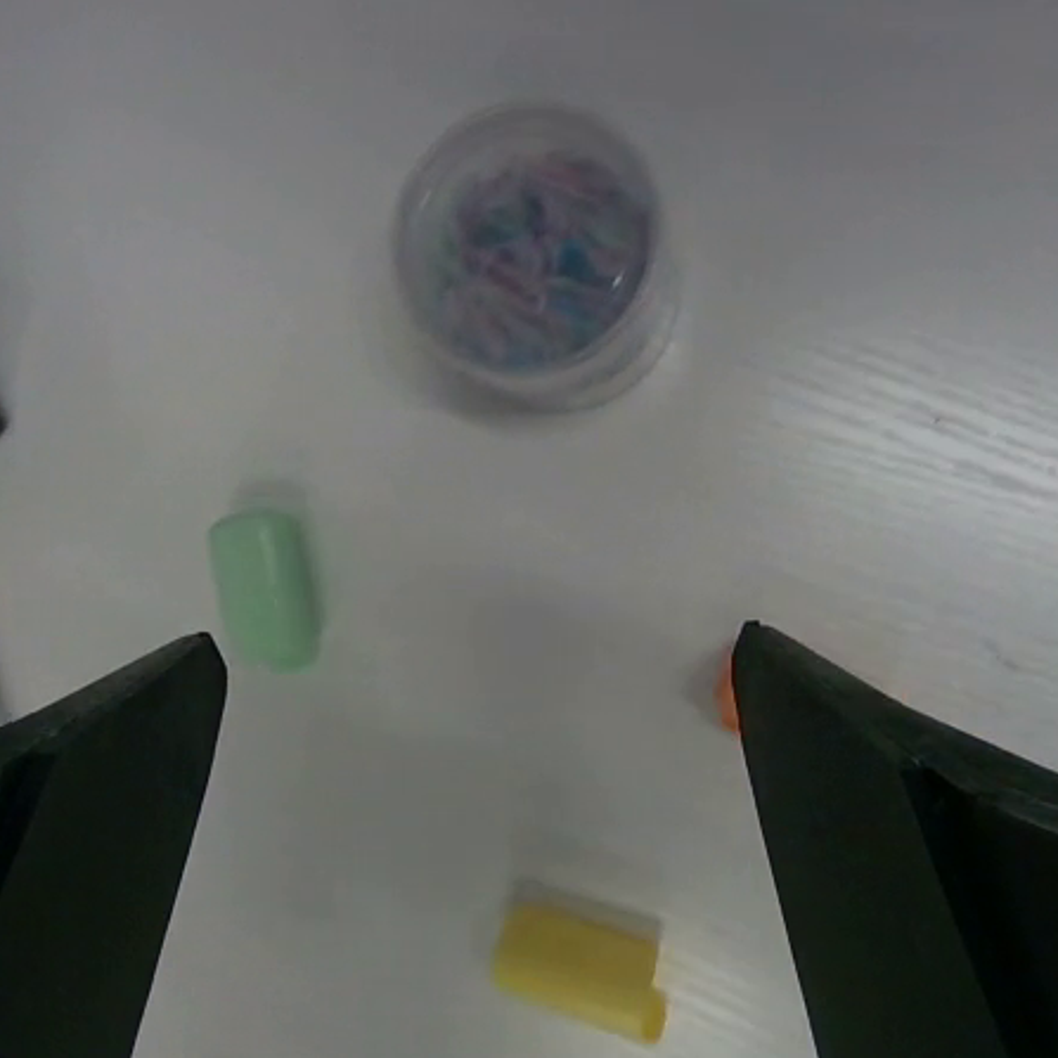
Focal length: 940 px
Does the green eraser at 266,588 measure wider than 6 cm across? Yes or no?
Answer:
No.
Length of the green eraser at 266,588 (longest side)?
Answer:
4.5 cm.
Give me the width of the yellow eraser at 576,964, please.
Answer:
2.2 cm.
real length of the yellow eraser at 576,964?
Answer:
4.4 cm.
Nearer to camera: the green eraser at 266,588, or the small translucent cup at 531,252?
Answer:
The small translucent cup.
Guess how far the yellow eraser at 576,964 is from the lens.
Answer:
23.0 cm.
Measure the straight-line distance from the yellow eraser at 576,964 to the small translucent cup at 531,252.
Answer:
17.0 cm.
